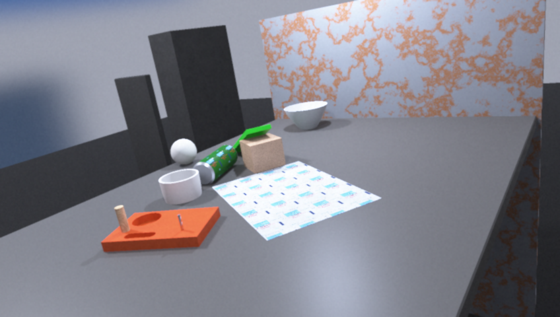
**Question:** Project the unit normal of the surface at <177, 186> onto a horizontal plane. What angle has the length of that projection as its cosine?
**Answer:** About 0°.

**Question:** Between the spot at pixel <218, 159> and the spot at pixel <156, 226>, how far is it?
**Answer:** About 26.3 cm.

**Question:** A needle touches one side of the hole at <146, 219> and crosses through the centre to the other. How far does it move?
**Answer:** About 5.0 cm.

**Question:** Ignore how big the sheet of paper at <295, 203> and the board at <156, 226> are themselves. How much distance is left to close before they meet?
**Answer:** About 2.9 cm.

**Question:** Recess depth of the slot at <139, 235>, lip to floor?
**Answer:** About 0.7 cm.

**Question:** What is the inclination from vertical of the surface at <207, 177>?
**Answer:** About 1°.

